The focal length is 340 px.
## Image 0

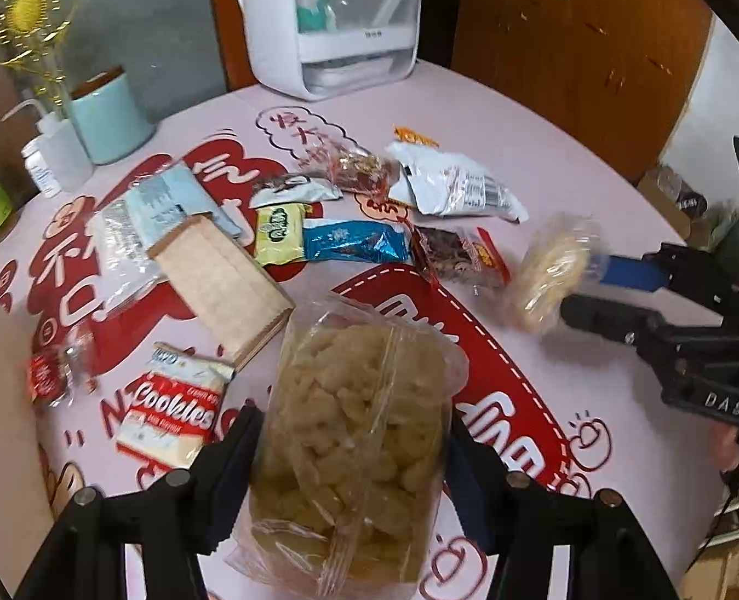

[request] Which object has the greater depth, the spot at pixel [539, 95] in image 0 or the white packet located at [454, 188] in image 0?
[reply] the spot at pixel [539, 95] in image 0
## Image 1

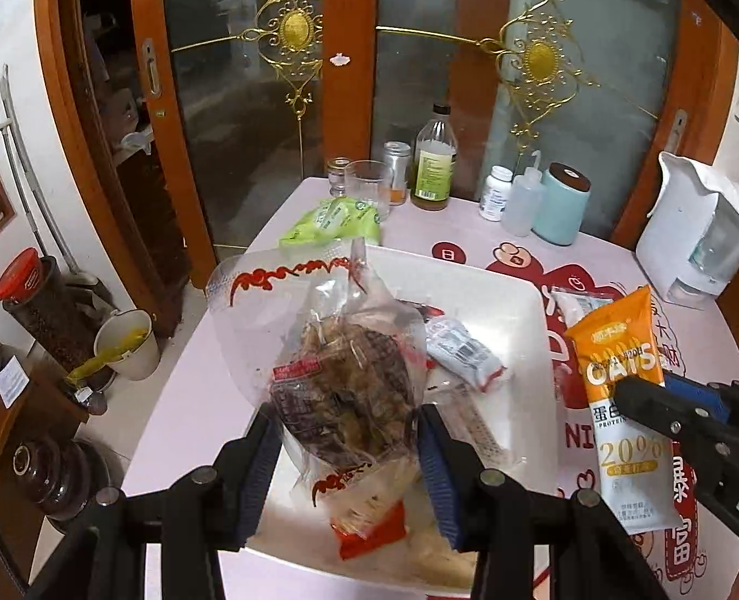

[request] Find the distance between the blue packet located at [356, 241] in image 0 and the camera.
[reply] 25 centimetres
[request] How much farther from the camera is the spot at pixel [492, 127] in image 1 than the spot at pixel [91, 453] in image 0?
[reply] 41 centimetres
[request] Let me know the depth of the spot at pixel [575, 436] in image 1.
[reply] 32 centimetres
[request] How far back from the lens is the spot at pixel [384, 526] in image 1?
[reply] 22 centimetres
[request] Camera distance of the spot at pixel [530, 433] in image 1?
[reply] 27 centimetres
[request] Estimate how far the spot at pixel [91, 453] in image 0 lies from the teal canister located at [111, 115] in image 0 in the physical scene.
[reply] 42 centimetres
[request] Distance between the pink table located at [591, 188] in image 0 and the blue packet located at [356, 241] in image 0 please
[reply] 35 centimetres
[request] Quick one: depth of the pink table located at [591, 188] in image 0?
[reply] 37 centimetres
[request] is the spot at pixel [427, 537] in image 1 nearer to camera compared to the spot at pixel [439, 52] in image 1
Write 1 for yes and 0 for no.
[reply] 1
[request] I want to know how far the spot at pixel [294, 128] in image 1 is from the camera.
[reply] 65 centimetres
